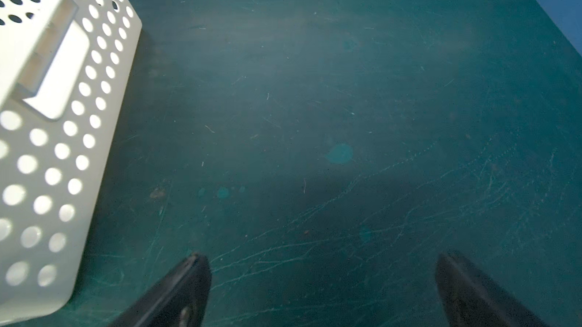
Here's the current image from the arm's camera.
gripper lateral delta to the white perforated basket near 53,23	15.8 centimeters to the left
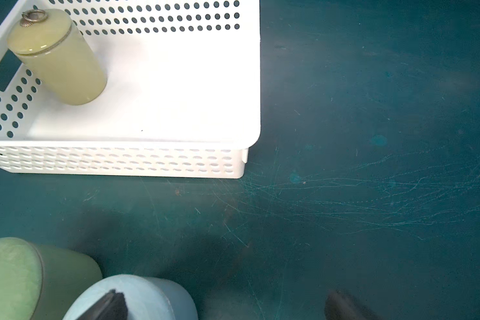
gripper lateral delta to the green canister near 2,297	15.1 centimeters to the left
